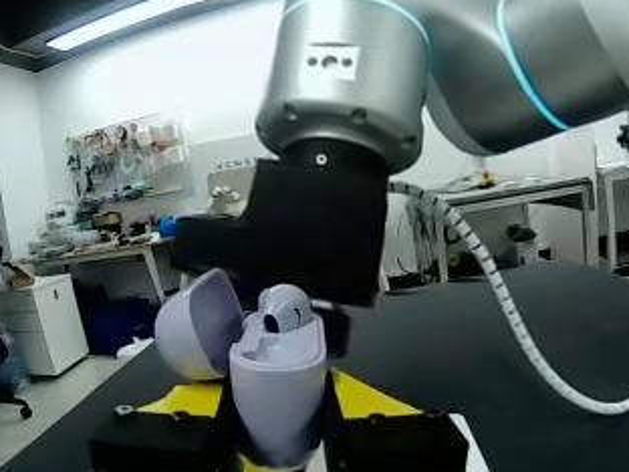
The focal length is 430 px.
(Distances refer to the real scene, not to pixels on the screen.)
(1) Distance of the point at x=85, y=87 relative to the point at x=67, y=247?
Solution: 1.47 meters
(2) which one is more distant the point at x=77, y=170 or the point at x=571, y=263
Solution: the point at x=77, y=170
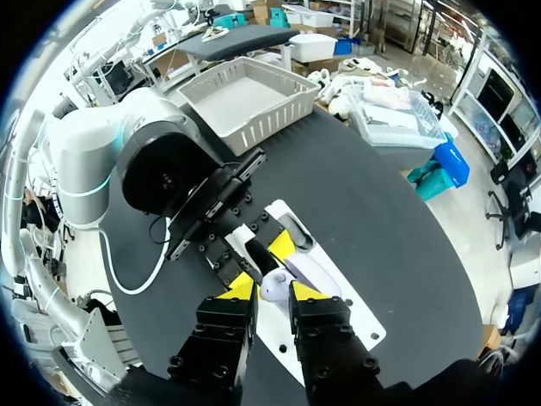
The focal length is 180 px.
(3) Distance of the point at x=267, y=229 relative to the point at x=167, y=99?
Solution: 0.24 meters
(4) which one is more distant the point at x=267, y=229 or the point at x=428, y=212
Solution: the point at x=428, y=212
